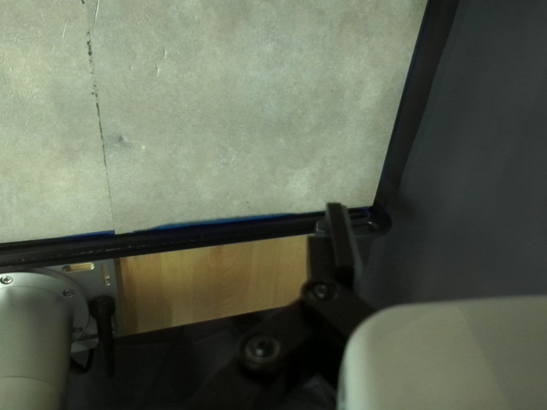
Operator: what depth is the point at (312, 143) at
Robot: approx. 44 centimetres
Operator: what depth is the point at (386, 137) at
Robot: approx. 47 centimetres
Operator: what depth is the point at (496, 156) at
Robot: approx. 40 centimetres
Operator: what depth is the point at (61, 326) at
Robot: approx. 38 centimetres
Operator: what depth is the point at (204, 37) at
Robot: approx. 35 centimetres
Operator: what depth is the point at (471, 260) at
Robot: approx. 44 centimetres
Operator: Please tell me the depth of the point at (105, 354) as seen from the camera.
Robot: approx. 46 centimetres
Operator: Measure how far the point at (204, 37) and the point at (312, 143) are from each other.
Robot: approx. 16 centimetres
